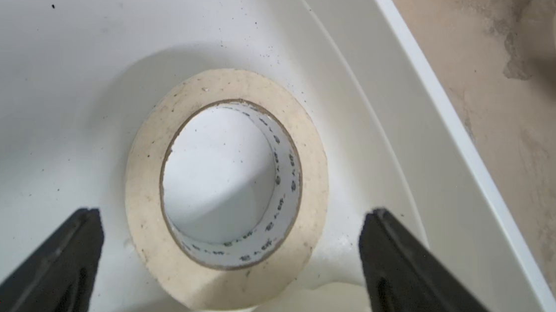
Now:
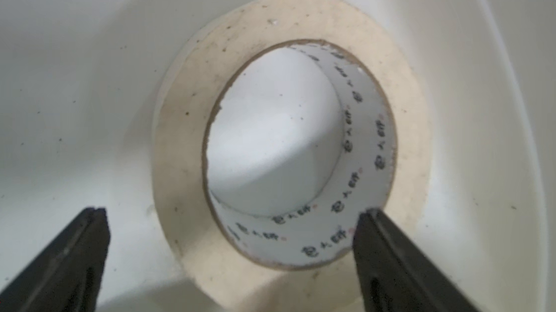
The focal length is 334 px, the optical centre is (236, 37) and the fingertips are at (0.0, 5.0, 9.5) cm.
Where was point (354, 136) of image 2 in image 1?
[281, 171]
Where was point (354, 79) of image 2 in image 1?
[271, 126]
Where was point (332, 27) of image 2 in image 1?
[247, 90]
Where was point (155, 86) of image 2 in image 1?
[128, 144]
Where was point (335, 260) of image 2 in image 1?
[262, 260]
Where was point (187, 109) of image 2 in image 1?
[148, 153]
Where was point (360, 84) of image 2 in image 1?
[275, 129]
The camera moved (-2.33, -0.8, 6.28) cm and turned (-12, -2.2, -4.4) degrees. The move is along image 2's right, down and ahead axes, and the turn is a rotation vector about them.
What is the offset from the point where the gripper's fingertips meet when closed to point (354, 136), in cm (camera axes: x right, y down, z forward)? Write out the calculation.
Same point in image 1: (281, 171)
Lens distortion: small
With the camera's turn undone = (281, 171) rotated by (12, 2.2, 4.4) degrees = (284, 99)
Shift in x = 284 - 354 = -70 px
Pixels from centre = 284 - 236 = 48 px
Depth = (focal length · move right - pixels from centre · move ahead) / shift = (334 · (-2.33) - 48 · 6.28) / (-70) = (-778.22 - 301.44) / (-70) = -1079.66 / (-70) = 15.4 cm
Right of the camera ≈ 5.5 cm
Down from the camera ≈ 4.3 cm
Offset = (right, down, depth) - fingertips = (5.5, 4.3, 15.4) - (0.0, 5.0, 9.5) = (5.5, -0.7, 5.9) cm
Would closing now pinch that exact spot? no
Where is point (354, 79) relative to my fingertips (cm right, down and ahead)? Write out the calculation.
Same point in image 1: (271, 126)
Lens distortion: small
With the camera's turn undone = (271, 126) rotated by (12, 2.2, 4.4) degrees = (279, 57)
Shift in x = 279 - 354 = -75 px
Pixels from centre = 279 - 236 = 43 px
Depth = (focal length · move right - pixels from centre · move ahead) / shift = (334 · (-2.33) - 43 · 6.28) / (-75) = (-778.22 - 270.04) / (-75) = -1048.26 / (-75) = 14.0 cm
Right of the camera = (x - centre x) · depth / focal length = (354 - 236) · 14.0 / 334 = 4.9 cm
Down from the camera = (y - centre y) · depth / focal length = (79 - 37) · 14.0 / 334 = 1.8 cm
Offset = (right, down, depth) - fingertips = (4.9, 1.8, 14.0) - (0.0, 5.0, 9.5) = (4.9, -3.2, 4.5) cm
Would closing now pinch that exact spot? no
